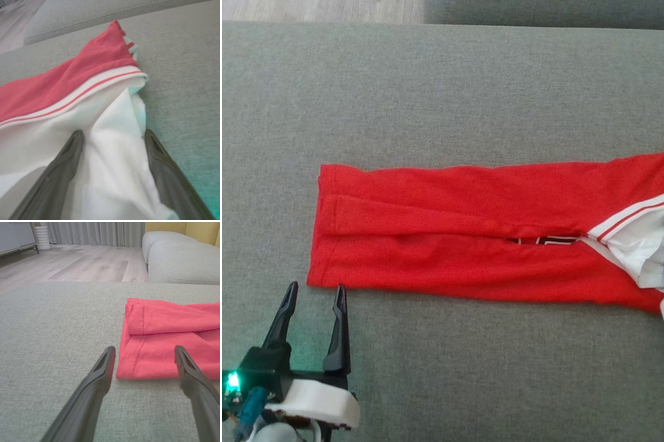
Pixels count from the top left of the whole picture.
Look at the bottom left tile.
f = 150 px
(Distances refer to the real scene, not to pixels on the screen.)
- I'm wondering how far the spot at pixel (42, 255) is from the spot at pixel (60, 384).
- About 2802 millimetres, straight-line.
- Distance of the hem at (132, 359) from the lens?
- About 150 millimetres.
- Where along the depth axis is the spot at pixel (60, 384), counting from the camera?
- Looks like 154 millimetres.
